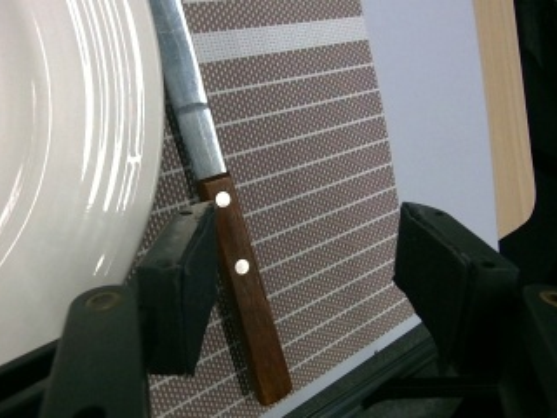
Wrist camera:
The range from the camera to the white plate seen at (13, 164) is 9.8 cm.
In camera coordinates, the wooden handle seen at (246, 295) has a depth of 15.0 cm.
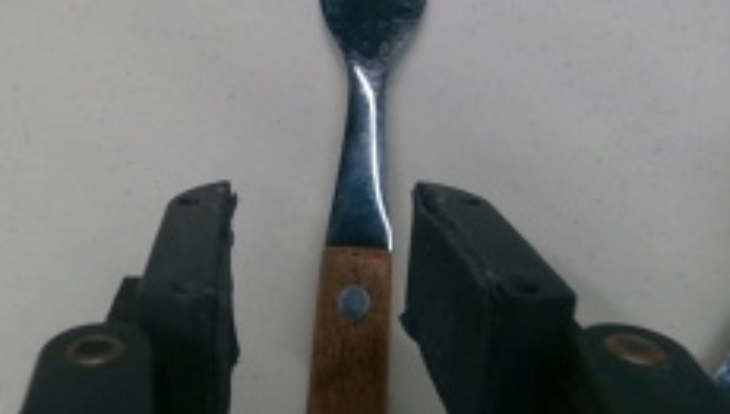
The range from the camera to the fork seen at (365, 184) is 13.8 cm.
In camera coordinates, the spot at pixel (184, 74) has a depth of 14.4 cm.
